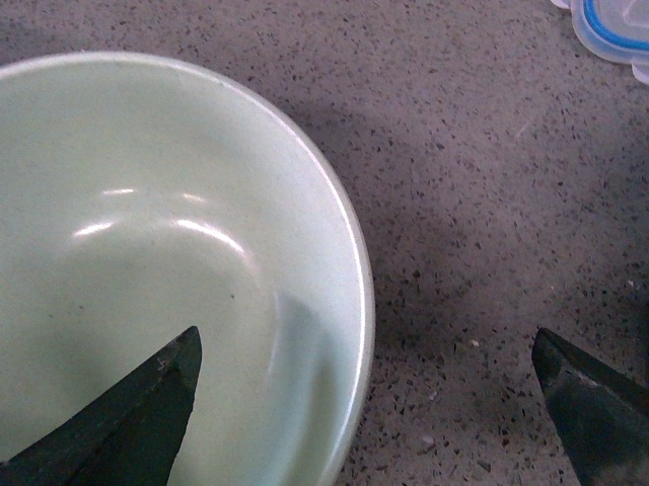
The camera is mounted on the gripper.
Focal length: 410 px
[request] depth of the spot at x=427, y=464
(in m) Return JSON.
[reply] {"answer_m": 0.127}
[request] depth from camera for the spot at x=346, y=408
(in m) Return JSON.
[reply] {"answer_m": 0.079}
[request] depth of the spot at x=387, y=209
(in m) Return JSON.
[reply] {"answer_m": 0.154}
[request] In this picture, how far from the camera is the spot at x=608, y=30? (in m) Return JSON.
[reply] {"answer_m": 0.167}
